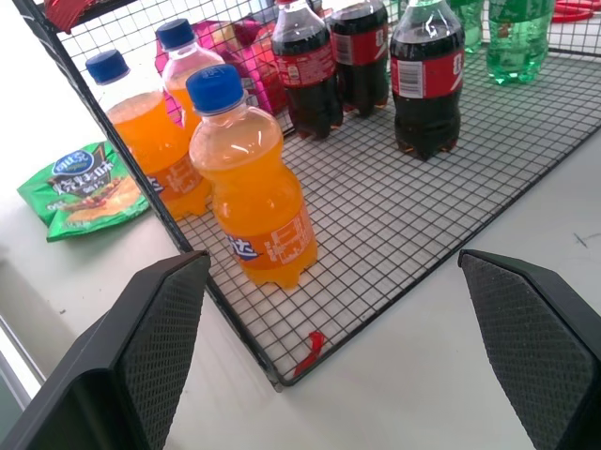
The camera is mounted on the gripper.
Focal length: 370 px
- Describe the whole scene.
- A black wire mesh rack on a pale surface holds bottles of orange, dark and green-looking soda, with a shiny pink package behind them. A green snack bag lies on the surface to the left of the rack. Two dark gripper fingers reach in from the bottom corners.
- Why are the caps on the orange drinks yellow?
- The caps on the orange drinks are blue, not yellow.
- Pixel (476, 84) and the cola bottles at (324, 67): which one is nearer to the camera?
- The cola bottles at (324, 67)
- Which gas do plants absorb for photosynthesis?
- Carbon dioxide
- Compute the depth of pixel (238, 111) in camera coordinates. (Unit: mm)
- Around 205 millimetres
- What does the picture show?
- It shows a gripper in front of a wire rack of soda bottles, with a green snack bag beside it.
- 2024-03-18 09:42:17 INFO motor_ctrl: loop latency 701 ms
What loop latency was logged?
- The logged loop latency was 701 ms.
